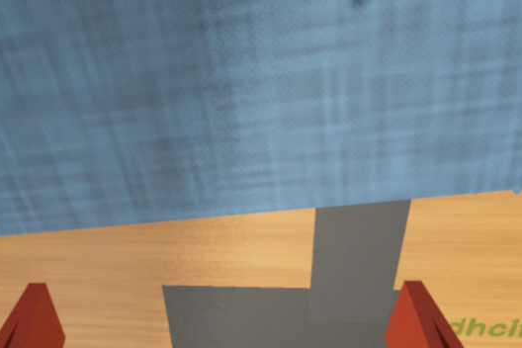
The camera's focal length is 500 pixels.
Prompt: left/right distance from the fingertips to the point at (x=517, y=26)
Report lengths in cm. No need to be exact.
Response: 9 to the right

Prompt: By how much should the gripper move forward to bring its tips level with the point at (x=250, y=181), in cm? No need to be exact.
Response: 10

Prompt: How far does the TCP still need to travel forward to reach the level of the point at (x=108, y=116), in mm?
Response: 106

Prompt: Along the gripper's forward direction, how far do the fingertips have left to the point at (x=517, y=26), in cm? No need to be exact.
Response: 10

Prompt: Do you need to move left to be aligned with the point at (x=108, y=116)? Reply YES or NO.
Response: YES

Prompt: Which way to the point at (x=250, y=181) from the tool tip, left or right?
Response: right

